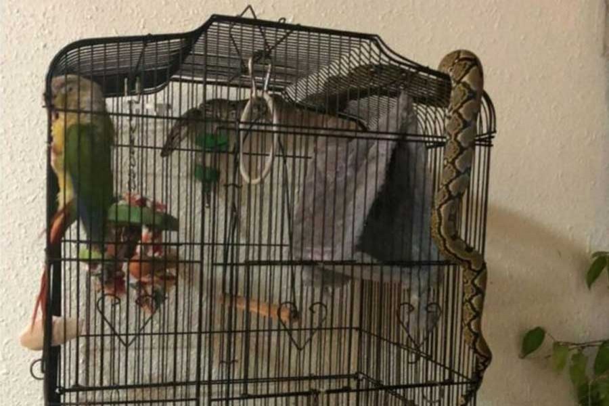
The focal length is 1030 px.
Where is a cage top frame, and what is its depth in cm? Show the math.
Location: (195, 48)
Opposite edges: (56, 55), (489, 99)
Apparent size = √((489 − 56)² + (99 − 55)²) = 435 px
Actual size ≈ 45.9 cm
Depth = focal length × actual size / apparent size = 1030 × 45.9 / 435 = 108.7 cm
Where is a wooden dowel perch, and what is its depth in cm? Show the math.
Location: (260, 308)
Opposite edges: (220, 297), (298, 318)
Apparent size = √((298 − 220)² + (318 − 297)²) = 81 px
Actual size ≈ 8.9 cm
Depth = focal length × actual size / apparent size = 1030 × 8.9 / 81 = 113.2 cm
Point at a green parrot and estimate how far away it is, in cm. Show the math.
Location: (78, 162)
Opposite edges: (44, 316), (82, 78)
Apparent size = √((82 − 44)² + (316 − 78)²) = 241 px
Actual size ≈ 24.2 cm
Depth = focal length × actual size / apparent size = 1030 × 24.2 / 241 = 103.4 cm
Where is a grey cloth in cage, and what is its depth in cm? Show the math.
Location: (369, 208)
Opposite edges: (342, 285), (403, 92)
Apparent size = √((403 − 342)² + (285 − 92)²) = 202 px
Actual size ≈ 21.9 cm
Depth = focal length × actual size / apparent size = 1030 × 21.9 / 202 = 111.7 cm
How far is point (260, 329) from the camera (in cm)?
123.3
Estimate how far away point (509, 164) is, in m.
1.371
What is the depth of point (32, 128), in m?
1.164
